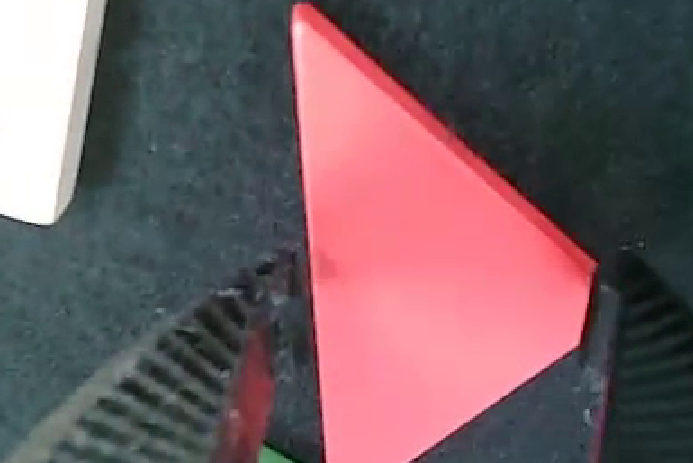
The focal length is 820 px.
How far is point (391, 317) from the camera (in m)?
0.132
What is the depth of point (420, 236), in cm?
12.6
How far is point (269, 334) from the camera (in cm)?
11.5
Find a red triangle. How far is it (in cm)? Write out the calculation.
Position in the image: (449, 290)
Edges: (311, 257), (564, 237)
Span in pixels = sqrt((564 - 311)^2 + (257 - 237)^2) = 254 px
Physical span: about 4.0 cm
Distance = focal length * physical span / span in pixels = 820 * 4.0 / 254 = 12.9 cm
